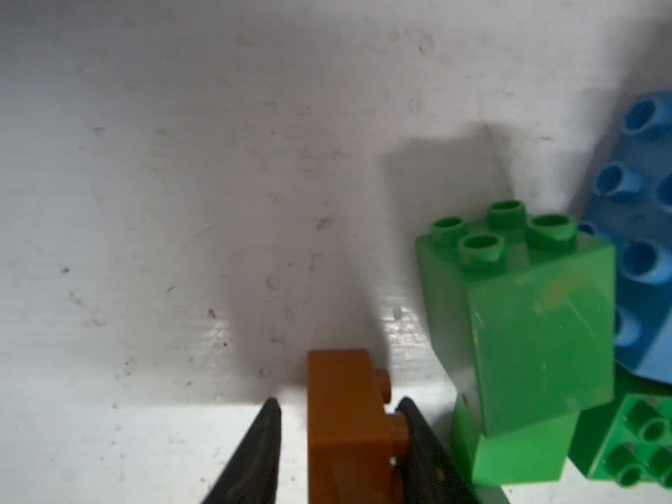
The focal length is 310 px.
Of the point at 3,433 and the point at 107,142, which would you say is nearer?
the point at 107,142

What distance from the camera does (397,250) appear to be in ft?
0.30

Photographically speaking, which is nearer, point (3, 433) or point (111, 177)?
point (111, 177)

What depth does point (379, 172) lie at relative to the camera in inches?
3.30

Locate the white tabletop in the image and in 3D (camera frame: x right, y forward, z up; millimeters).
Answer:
[87, 157], at (-62, 76, 22)

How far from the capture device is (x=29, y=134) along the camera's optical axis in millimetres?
74

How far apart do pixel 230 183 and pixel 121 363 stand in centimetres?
6.2

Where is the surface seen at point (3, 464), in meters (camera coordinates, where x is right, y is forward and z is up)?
(-0.105, 0.102, -0.062)

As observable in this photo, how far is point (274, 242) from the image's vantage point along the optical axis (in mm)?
88

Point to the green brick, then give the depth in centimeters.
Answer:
(539,340), 6.8 centimeters

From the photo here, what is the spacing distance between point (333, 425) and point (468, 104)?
0.08 m

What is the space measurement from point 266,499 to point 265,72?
3.86 inches

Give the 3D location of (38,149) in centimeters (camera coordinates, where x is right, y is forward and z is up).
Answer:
(-7.2, 7.5, 2.3)

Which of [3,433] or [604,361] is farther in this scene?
[3,433]

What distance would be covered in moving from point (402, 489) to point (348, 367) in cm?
3.0

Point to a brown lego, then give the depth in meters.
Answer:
[346, 445], 0.070 meters

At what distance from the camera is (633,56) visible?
79mm

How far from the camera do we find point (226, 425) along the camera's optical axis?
10.6 centimetres

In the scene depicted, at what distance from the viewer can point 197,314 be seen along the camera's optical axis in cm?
9.3

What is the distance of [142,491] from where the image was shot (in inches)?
4.39
